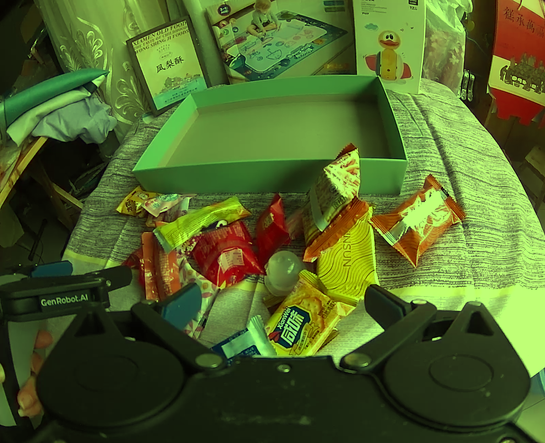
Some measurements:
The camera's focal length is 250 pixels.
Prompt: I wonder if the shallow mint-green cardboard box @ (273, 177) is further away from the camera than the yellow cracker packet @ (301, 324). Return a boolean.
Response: true

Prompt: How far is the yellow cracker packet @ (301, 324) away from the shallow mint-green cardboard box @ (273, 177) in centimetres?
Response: Roughly 18.0 cm.

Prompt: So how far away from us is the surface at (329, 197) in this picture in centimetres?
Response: Roughly 21.5 cm.

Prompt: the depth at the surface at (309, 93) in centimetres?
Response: Its depth is about 43.2 cm.

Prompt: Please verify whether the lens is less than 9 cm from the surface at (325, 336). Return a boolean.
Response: false

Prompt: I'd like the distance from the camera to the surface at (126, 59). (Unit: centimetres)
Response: It's about 45.0 cm away.

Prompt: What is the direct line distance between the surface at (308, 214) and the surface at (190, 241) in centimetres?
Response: It comes to 13.7 cm.

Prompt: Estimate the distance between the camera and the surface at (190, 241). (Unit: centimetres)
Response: The depth is 27.7 cm.

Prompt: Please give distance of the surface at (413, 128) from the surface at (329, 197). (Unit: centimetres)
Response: The distance is about 26.7 cm.

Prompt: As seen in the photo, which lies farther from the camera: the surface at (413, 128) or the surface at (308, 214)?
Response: I'd go with the surface at (413, 128).

